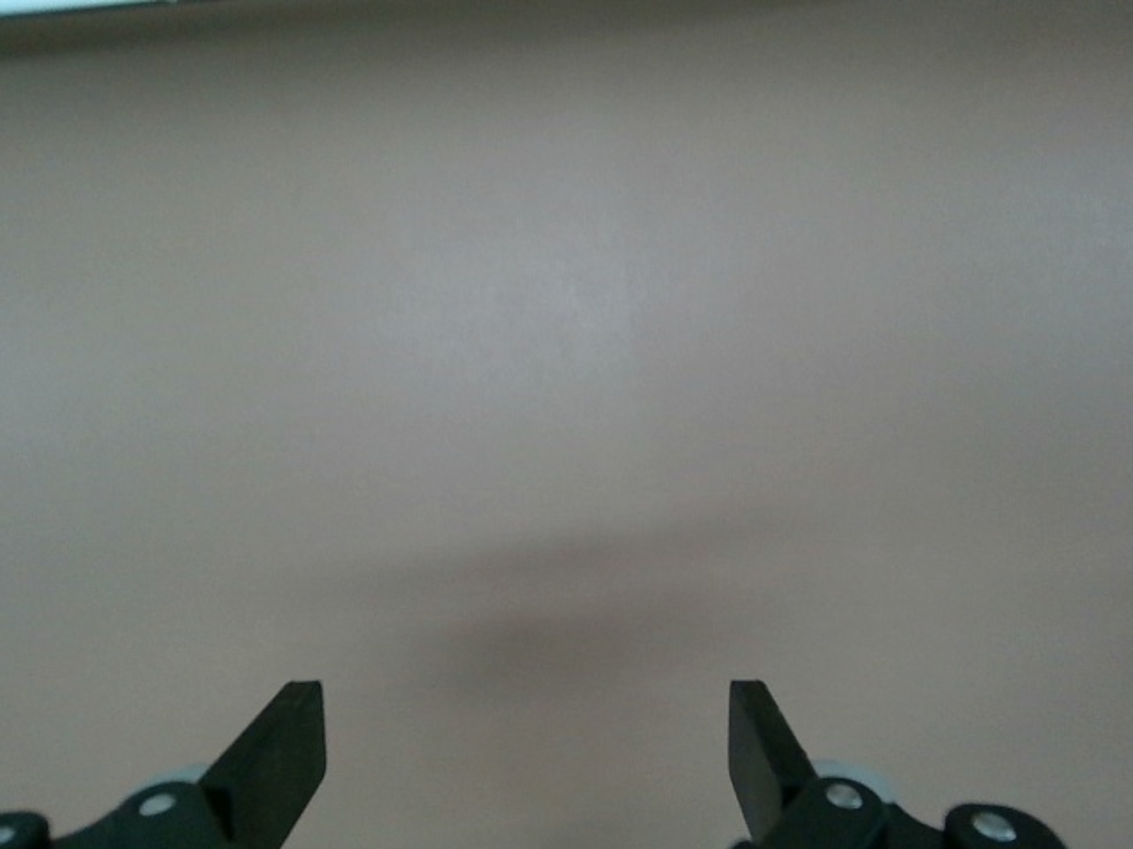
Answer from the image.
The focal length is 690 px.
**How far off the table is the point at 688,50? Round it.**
0 inches.

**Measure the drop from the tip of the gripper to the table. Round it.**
16 inches.

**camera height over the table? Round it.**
23 inches.

